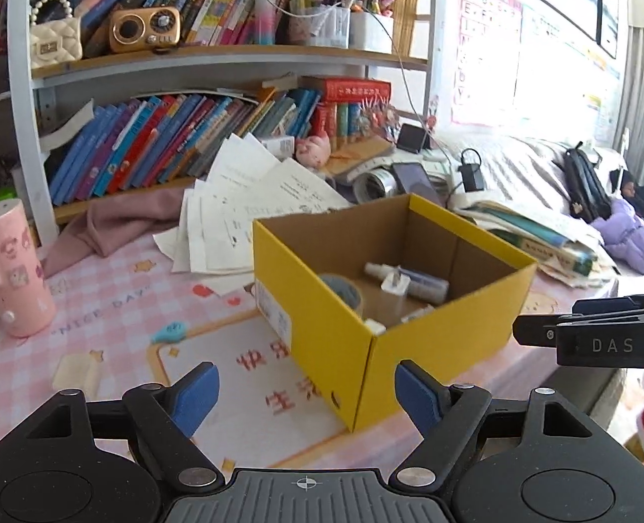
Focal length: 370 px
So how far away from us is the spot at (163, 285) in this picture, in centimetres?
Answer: 48.7 cm.
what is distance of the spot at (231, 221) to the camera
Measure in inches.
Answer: 25.0 in.
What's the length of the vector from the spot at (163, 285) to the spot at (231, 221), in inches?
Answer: 7.5 in.
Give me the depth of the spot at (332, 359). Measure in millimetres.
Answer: 307 mm.
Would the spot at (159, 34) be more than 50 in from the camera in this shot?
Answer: No.
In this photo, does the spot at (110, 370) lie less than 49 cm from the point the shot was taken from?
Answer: Yes.
